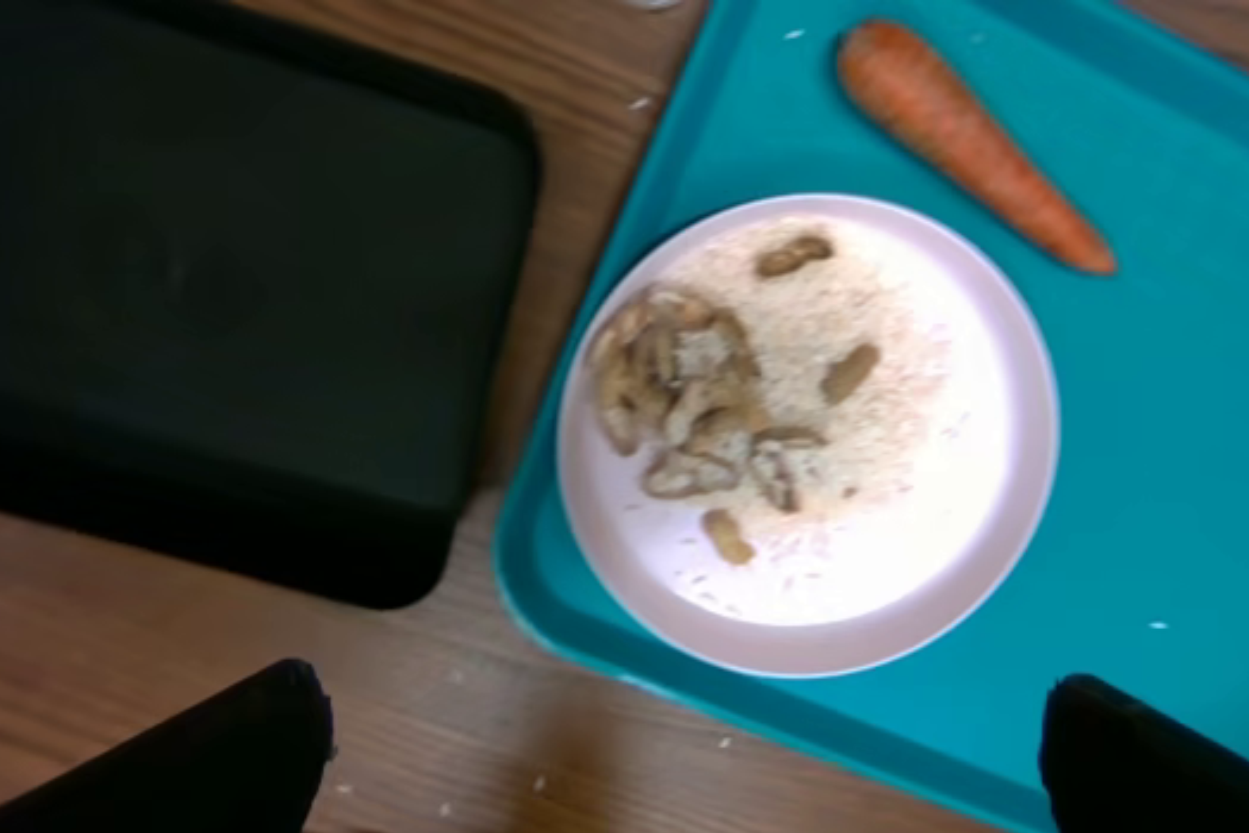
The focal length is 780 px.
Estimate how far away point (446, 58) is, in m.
0.28
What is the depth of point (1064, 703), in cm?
9.1
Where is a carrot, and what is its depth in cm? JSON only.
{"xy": [905, 84], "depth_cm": 25.2}
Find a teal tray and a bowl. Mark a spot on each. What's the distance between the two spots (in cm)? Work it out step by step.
Teal tray: pixel (1226, 581), depth ≈ 32.5 cm
Bowl: pixel (641, 539), depth ≈ 31.0 cm
Offset across the image ≈ 24.8 cm
Depth offset = 32.5 - 31.0 = 1.5 cm
Total distance = sqrt(offset across the image^2 + depth offset^2) = sqrt(24.8^2 + 1.5^2) = 24.8 cm
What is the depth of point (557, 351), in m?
0.30
